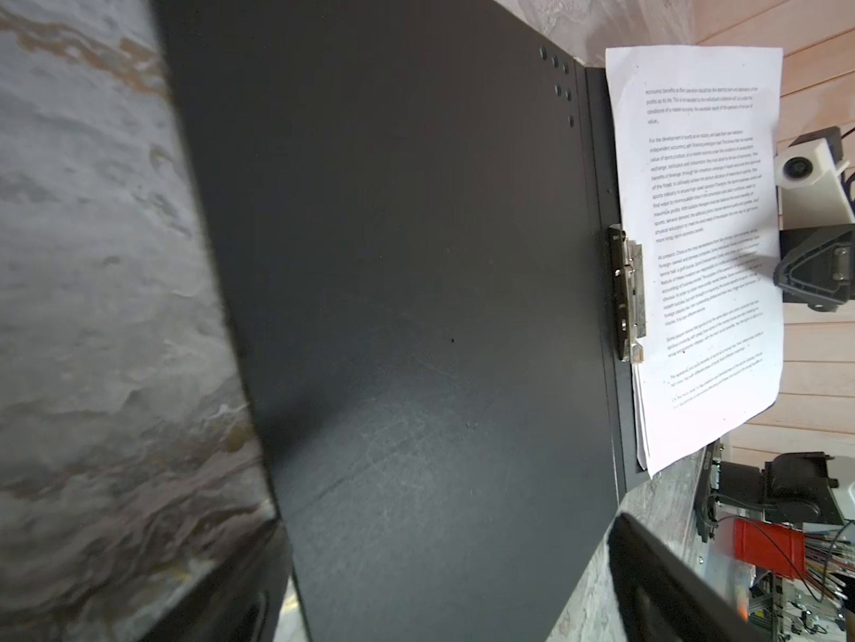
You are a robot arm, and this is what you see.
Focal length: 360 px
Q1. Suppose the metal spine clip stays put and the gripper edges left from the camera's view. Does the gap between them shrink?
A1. no

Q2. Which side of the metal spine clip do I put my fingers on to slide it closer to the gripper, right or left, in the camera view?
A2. right

